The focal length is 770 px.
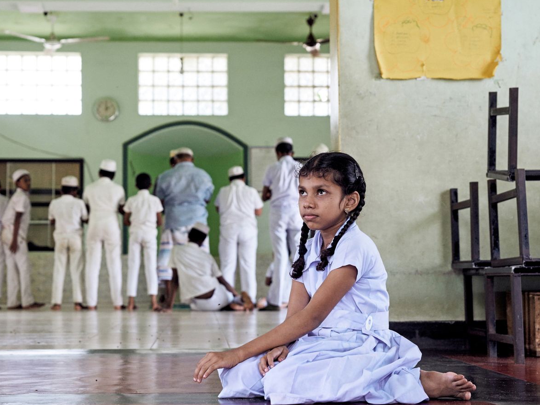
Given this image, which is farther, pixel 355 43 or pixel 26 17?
pixel 26 17

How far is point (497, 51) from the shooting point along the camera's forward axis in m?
4.03

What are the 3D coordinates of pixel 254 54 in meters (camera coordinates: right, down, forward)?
(-0.25, -2.43, 12.59)

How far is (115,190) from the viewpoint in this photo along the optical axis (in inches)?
345

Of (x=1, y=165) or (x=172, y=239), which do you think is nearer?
(x=172, y=239)

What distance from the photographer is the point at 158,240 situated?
13215 millimetres

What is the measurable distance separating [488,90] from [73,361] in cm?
248

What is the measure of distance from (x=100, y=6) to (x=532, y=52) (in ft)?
23.4

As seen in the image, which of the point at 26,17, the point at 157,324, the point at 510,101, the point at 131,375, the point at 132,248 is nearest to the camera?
the point at 131,375

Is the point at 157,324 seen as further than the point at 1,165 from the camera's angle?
No

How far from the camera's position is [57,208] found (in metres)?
8.89

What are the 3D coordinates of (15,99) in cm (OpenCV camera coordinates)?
(-415, -168, 1234)

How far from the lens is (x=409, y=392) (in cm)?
223

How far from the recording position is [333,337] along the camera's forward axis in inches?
91.9

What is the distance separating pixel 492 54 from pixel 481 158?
54 cm

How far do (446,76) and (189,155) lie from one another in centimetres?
494

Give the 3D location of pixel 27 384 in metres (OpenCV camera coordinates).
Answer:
(-0.85, 0.64, 2.65)

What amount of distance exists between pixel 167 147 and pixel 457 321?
9.60 m

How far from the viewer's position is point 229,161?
13094 mm

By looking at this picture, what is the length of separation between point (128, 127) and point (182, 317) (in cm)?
633

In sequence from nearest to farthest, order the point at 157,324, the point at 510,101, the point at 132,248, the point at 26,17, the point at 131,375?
the point at 131,375
the point at 510,101
the point at 157,324
the point at 132,248
the point at 26,17

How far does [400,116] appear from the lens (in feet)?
13.2

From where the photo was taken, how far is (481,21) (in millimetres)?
4038
